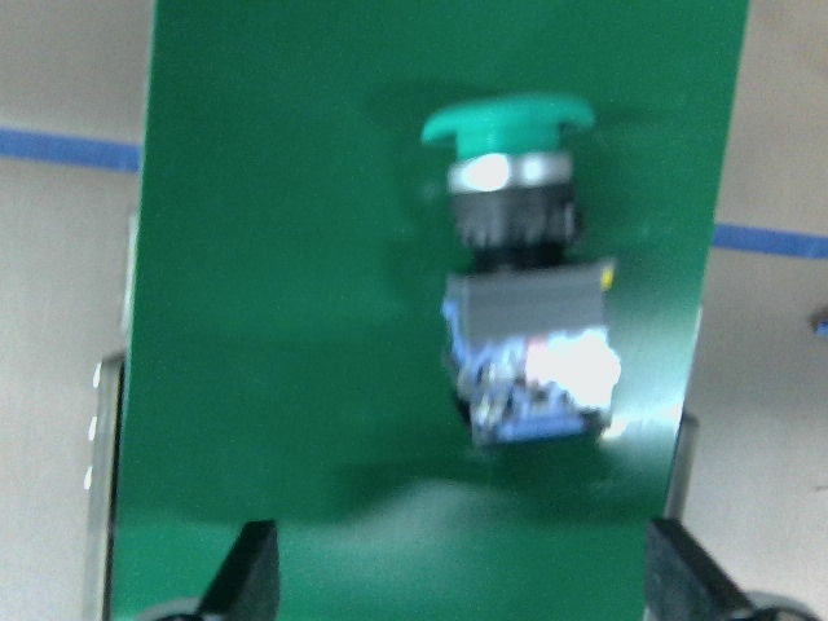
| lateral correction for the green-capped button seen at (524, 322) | Right. |
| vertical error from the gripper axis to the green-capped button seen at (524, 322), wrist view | 58 mm up. |
